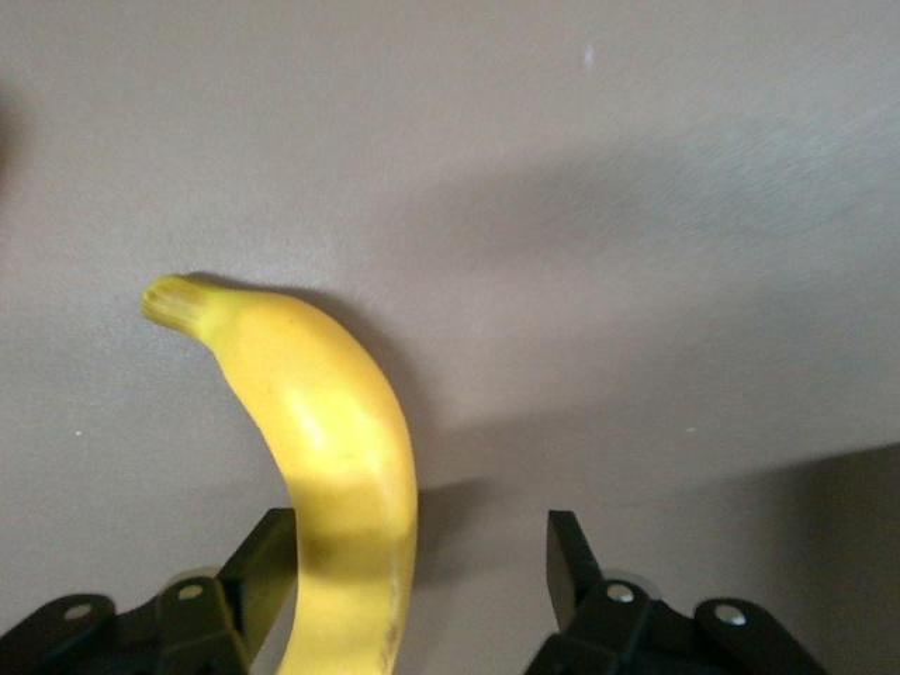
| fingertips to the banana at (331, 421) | 0.050 m |
